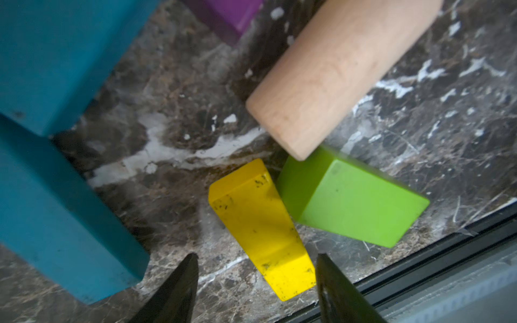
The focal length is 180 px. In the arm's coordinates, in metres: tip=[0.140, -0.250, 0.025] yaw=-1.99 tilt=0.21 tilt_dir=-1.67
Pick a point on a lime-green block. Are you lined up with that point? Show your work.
Lime-green block: pixel (349, 206)
Going straight down, the gripper lands at: (255, 256)
Gap right in the picture ≈ 0.036 m
Gap up in the picture ≈ 0.038 m
Picture right, in the arm's axes = (cos(yaw), sin(yaw)) = (cos(-1.99), sin(-1.99)) = (-0.407, -0.913)
Picture up, in the arm's axes = (-sin(yaw), cos(yaw)) = (0.913, -0.407)
Move = gap right × picture right + gap up × picture up = 0.036 × (-0.407, -0.913) + 0.038 × (0.913, -0.407) = (0.020, -0.048) m
Goal = tip + move = (0.140, -0.250) + (0.020, -0.048) = (0.160, -0.298) m
Distance to move = √(0.020² + (-0.048)²) = 0.052 m
Lined up (within 0.02 m)? 0.052 ≥ 0.02, so no
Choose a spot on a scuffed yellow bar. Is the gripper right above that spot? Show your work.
Scuffed yellow bar: pixel (260, 224)
Going straight down, the gripper lands at: (255, 256)
Gap right in the picture ≈ 0.003 m
Gap up in the picture ≈ 0.021 m
Picture right, in the arm's axes = (cos(yaw), sin(yaw)) = (cos(-1.99), sin(-1.99)) = (-0.407, -0.913)
Picture up, in the arm's axes = (-sin(yaw), cos(yaw)) = (0.913, -0.407)
Move = gap right × picture right + gap up × picture up = 0.003 × (-0.407, -0.913) + 0.021 × (0.913, -0.407) = (0.018, -0.011) m
Goal = tip + move = (0.140, -0.250) + (0.018, -0.011) = (0.158, -0.261) m
Distance to move = √(0.018² + (-0.011)²) = 0.021 m
Lined up (within 0.02 m)? 0.021 ≥ 0.02, so no
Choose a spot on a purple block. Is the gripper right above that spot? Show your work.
Purple block: pixel (226, 14)
Going straight down, the gripper lands at: (255, 256)
Gap right in the picture ≈ -0.010 m
Gap up in the picture ≈ 0.097 m
Picture right, in the arm's axes = (cos(yaw), sin(yaw)) = (cos(-1.99), sin(-1.99)) = (-0.407, -0.913)
Picture up, in the arm's axes = (-sin(yaw), cos(yaw)) = (0.913, -0.407)
Move = gap right × picture right + gap up × picture up = -0.010 × (-0.407, -0.913) + 0.097 × (0.913, -0.407) = (0.093, -0.030) m
Goal = tip + move = (0.140, -0.250) + (0.093, -0.030) = (0.233, -0.280) m
Distance to move = √(0.093² + (-0.030)²) = 0.098 m
Lined up (within 0.02 m)? 0.098 ≥ 0.02, so no
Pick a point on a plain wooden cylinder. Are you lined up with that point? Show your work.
Plain wooden cylinder: pixel (330, 76)
Going straight down, the gripper lands at: (255, 256)
Gap right in the picture ≈ 0.019 m
Gap up in the picture ≈ 0.084 m
Picture right, in the arm's axes = (cos(yaw), sin(yaw)) = (cos(-1.99), sin(-1.99)) = (-0.407, -0.913)
Picture up, in the arm's axes = (-sin(yaw), cos(yaw)) = (0.913, -0.407)
Move = gap right × picture right + gap up × picture up = 0.019 × (-0.407, -0.913) + 0.084 × (0.913, -0.407) = (0.069, -0.052) m
Goal = tip + move = (0.140, -0.250) + (0.069, -0.052) = (0.209, -0.302) m
Distance to move = √(0.069² + (-0.052)²) = 0.086 m
Lined up (within 0.02 m)? 0.086 ≥ 0.02, so no
